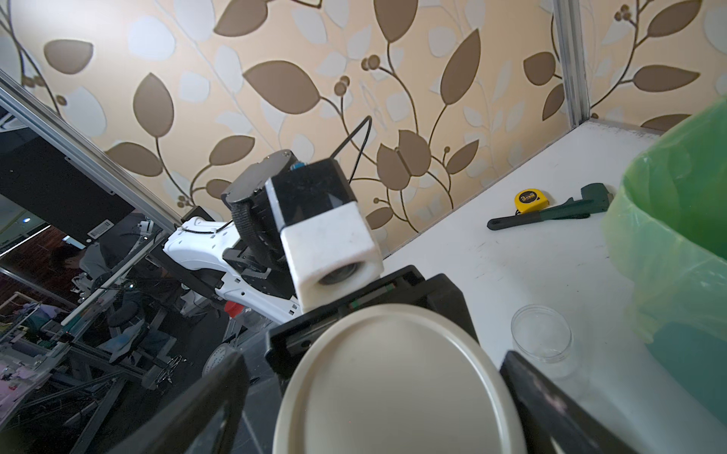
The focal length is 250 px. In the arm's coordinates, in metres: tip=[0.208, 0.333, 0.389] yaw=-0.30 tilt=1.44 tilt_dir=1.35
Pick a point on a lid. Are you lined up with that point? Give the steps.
Lid: at (393, 384)
Spot straight below the gripper: (372, 368)
Offset right in the image: about 0.007 m
Offset up in the image: about -0.005 m
Image right, in the arm's axes = (cos(yaw), sin(yaw)) = (cos(-0.30), sin(-0.30)) = (0.955, -0.296)
Image up, in the arm's axes = (-sin(yaw), cos(yaw)) = (0.296, 0.955)
Move = offset right * image right + offset up * image up = 0.007 * (0.955, -0.296) + (-0.005) * (0.296, 0.955) = (0.005, -0.007) m
Goal = tip + move = (0.208, 0.333) + (0.005, -0.007) = (0.213, 0.326) m
Length of the move = sqrt(0.005^2 + (-0.007)^2) = 0.009 m
Lined up (within 0.02 m)? 0.009 < 0.02, so yes
